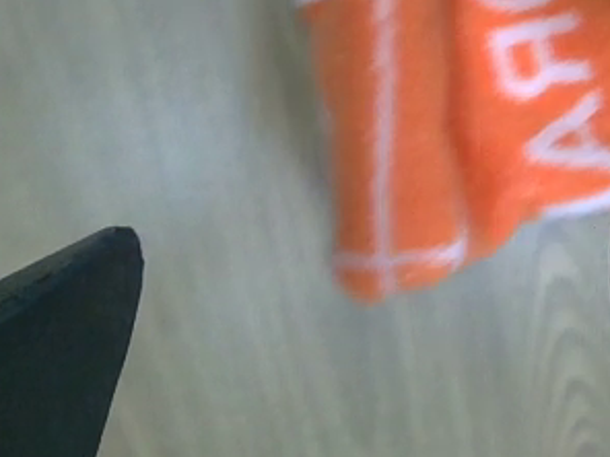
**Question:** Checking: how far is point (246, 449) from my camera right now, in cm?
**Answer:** 29.4

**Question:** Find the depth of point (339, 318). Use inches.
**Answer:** 10.8

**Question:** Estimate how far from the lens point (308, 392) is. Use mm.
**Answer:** 285

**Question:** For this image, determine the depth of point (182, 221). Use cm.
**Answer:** 26.7

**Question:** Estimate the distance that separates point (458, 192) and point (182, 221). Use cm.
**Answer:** 8.9

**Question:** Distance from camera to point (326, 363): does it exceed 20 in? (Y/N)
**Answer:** N

